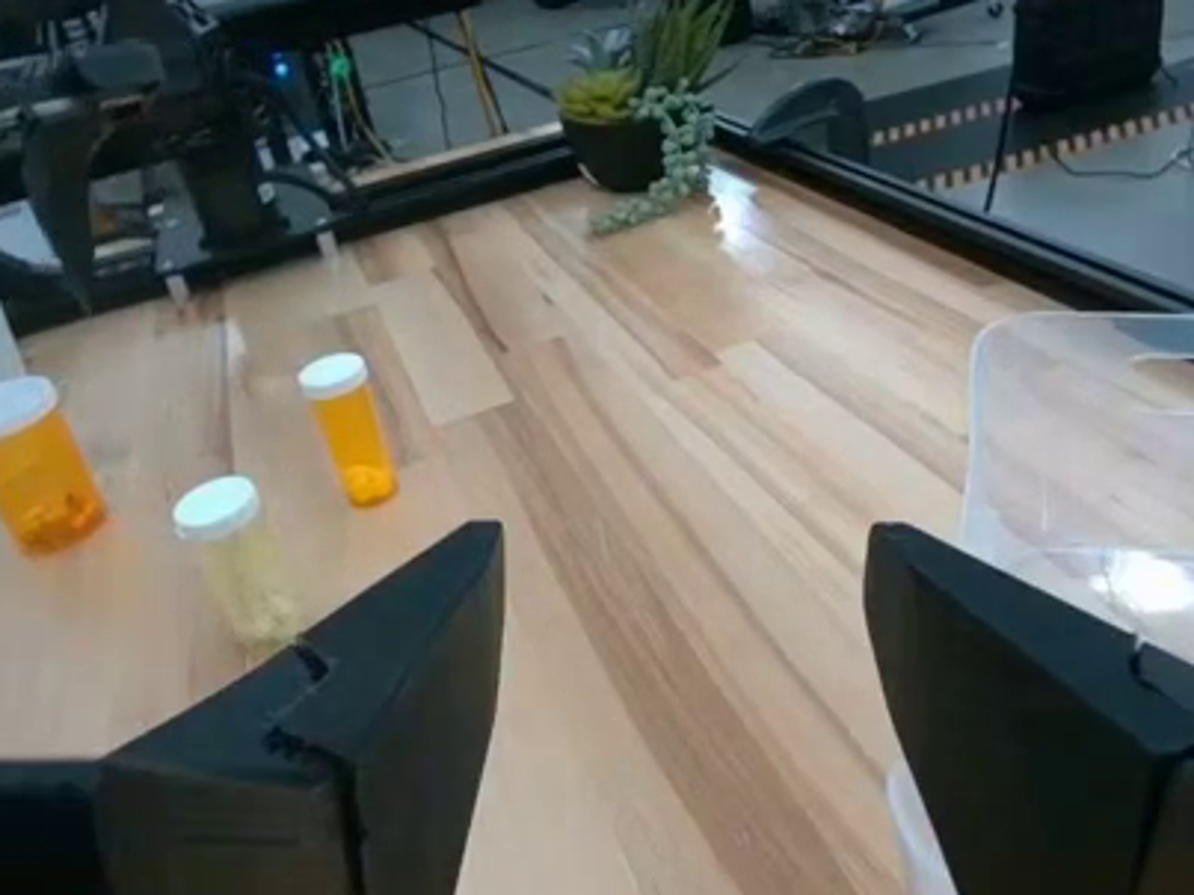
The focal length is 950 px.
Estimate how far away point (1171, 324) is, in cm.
26.8
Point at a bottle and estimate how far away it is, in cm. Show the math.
Location: (333, 383)
Endpoints: (325, 356), (385, 495)
Size in pixels = sqrt((385 - 325)^2 + (495 - 356)^2) = 151 px
Real size: about 6.4 cm
Distance = focal length * real size / size in pixels = 950 * 6.4 / 151 = 40.3 cm
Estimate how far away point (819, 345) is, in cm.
45.8
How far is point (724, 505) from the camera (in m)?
0.360
